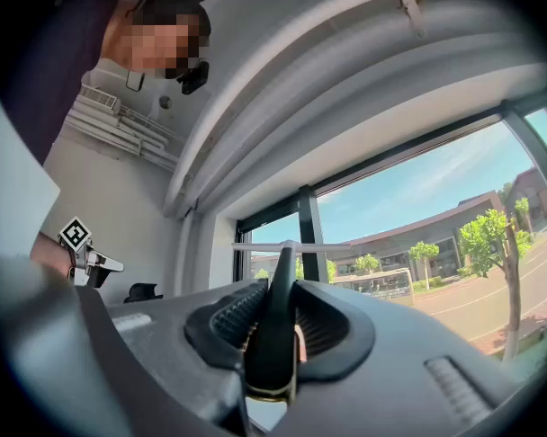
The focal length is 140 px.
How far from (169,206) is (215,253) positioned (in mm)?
814

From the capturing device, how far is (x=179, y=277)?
1.228 meters

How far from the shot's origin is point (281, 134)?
0.670 meters

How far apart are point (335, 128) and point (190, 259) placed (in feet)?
5.662

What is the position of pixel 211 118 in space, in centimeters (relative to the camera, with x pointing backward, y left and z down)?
(-54.6, 30.5, -48.8)

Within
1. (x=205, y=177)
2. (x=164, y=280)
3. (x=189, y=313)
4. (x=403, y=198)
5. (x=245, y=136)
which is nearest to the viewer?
(x=189, y=313)

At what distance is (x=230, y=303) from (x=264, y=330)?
0.032 metres

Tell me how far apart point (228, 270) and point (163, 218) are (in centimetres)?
115.5

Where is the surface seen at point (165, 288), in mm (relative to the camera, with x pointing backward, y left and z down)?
(-1324, 1336, 853)

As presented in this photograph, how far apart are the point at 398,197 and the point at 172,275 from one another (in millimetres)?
2210

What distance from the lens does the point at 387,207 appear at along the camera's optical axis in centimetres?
52.1

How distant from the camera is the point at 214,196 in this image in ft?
4.012

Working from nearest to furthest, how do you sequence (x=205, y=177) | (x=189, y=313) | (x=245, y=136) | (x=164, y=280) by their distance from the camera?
(x=189, y=313) < (x=245, y=136) < (x=205, y=177) < (x=164, y=280)

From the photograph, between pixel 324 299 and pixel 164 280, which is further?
pixel 164 280

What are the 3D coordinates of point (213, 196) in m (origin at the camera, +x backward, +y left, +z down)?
(-1.217, 0.563, -0.206)

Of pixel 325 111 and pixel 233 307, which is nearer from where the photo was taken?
pixel 233 307

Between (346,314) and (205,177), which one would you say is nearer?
(346,314)

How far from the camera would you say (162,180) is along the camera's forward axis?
1.555 m

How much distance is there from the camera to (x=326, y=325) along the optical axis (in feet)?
0.210

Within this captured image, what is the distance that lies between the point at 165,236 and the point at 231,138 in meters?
1.546

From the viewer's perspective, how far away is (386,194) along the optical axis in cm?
53.2

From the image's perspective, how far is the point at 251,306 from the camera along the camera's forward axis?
0.272 feet

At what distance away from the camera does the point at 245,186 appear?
90.9 centimetres
